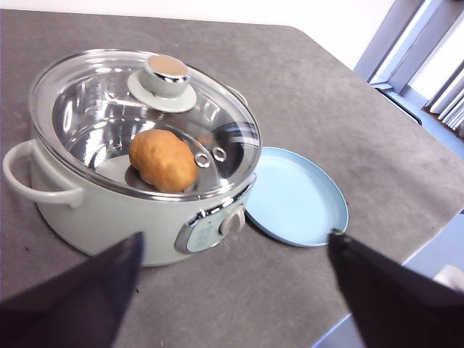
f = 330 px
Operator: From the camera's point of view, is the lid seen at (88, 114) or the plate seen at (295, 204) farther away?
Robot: plate
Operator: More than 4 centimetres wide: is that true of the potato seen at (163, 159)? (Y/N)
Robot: Y
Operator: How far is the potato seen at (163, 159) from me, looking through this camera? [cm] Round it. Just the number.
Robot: 36
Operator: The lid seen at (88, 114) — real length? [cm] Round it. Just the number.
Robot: 23
